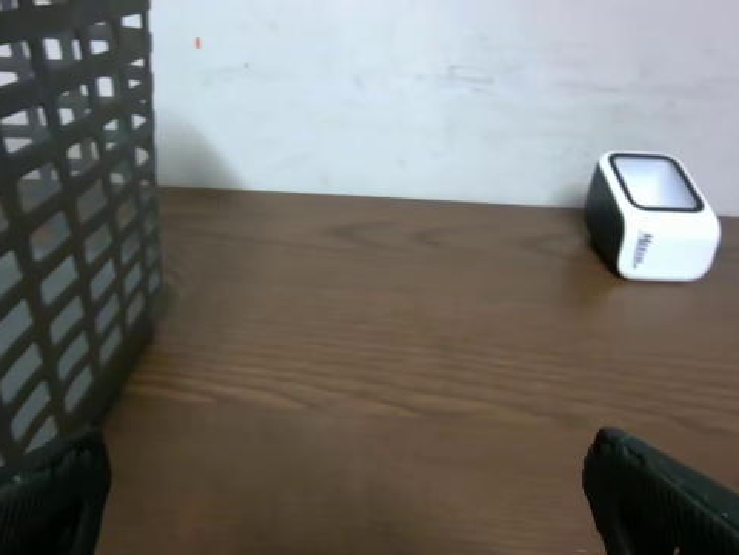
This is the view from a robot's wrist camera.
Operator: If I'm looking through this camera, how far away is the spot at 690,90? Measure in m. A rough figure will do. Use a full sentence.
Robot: The estimated depth of the spot at 690,90 from the camera is 0.54 meters.
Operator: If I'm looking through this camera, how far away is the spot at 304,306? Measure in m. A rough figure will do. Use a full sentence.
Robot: The estimated depth of the spot at 304,306 from the camera is 0.42 meters.
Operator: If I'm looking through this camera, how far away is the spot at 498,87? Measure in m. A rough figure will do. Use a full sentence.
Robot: The estimated depth of the spot at 498,87 from the camera is 0.54 meters.
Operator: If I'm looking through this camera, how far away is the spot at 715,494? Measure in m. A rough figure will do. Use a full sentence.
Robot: The estimated depth of the spot at 715,494 from the camera is 0.07 meters.
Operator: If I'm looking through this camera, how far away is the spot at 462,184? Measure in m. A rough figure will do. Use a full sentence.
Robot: The estimated depth of the spot at 462,184 from the camera is 0.60 meters.
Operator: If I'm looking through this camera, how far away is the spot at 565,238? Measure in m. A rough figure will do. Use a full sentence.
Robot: The estimated depth of the spot at 565,238 from the camera is 0.55 meters.
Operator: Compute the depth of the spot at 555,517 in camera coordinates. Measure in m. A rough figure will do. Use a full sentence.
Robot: The scene depth at the spot at 555,517 is 0.27 meters.
